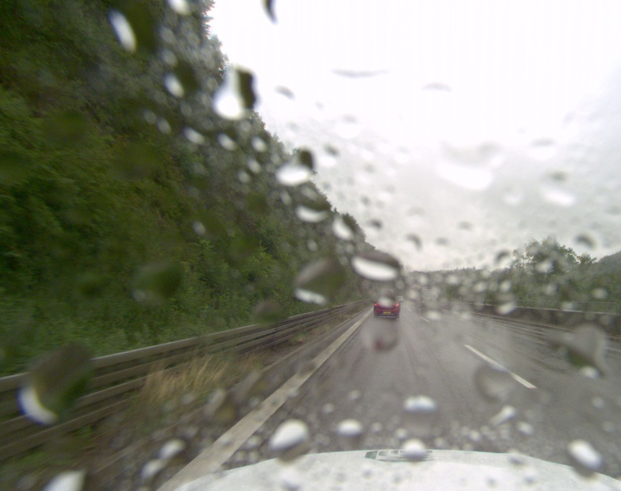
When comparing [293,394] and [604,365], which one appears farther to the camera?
[604,365]

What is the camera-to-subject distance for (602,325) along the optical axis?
1329 centimetres

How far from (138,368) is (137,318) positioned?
289 centimetres

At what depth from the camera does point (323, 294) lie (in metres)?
31.3

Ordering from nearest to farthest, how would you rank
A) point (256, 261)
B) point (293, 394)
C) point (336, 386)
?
point (293, 394) < point (336, 386) < point (256, 261)

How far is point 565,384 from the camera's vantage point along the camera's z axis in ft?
20.0

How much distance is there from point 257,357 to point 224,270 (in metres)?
6.20

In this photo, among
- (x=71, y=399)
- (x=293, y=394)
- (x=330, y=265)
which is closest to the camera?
(x=71, y=399)

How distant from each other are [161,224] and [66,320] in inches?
177

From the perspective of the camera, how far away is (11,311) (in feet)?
19.2

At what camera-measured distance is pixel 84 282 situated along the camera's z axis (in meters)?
8.24

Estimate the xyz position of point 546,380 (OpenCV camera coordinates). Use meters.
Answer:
(4.15, 2.32, 6.43)

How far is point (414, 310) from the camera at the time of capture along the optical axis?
61.5 metres

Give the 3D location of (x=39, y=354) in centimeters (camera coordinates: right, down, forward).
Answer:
(-320, 134, 568)

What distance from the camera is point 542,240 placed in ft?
103

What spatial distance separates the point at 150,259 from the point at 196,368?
324cm

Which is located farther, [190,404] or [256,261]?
[256,261]

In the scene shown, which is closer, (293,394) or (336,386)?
(293,394)

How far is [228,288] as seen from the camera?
15.0 metres

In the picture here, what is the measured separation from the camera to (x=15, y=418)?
387cm

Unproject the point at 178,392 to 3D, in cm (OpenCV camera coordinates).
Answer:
(-158, 181, 535)

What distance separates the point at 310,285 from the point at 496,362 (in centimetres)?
1751

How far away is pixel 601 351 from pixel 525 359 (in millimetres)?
2821
